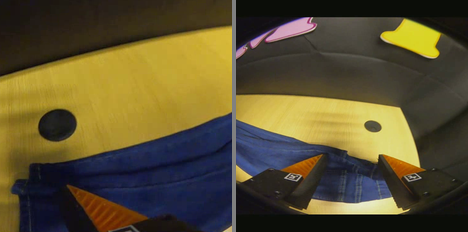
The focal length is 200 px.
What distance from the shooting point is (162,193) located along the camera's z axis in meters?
0.191

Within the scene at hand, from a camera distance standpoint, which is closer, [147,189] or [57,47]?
[147,189]

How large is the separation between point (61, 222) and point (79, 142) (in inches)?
4.24

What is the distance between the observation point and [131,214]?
0.115 meters

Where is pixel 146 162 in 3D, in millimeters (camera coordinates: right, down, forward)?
(38, 55, 210)

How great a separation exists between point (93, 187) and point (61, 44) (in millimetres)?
219

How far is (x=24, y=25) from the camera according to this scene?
196mm

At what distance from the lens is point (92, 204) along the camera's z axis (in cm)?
12.5

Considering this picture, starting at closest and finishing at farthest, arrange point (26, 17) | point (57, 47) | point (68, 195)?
point (68, 195) → point (26, 17) → point (57, 47)

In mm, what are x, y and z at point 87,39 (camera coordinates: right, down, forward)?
(-34, -128, 274)

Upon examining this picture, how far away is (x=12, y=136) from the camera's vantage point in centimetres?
22.8

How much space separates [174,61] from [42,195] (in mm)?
292

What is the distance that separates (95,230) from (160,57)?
0.297 m

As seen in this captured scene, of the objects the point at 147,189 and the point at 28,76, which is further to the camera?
the point at 28,76

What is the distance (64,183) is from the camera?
191 millimetres

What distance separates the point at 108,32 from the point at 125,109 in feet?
0.429

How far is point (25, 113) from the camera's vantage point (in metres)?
0.248

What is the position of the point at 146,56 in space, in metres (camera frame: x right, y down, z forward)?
(0.058, -0.105, 0.317)

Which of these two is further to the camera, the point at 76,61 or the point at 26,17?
the point at 76,61

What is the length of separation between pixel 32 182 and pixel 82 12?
0.778 ft

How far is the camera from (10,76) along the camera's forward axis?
0.921 ft

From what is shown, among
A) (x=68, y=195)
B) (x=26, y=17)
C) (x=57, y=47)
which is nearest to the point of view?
(x=68, y=195)

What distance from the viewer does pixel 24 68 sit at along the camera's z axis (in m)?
0.285
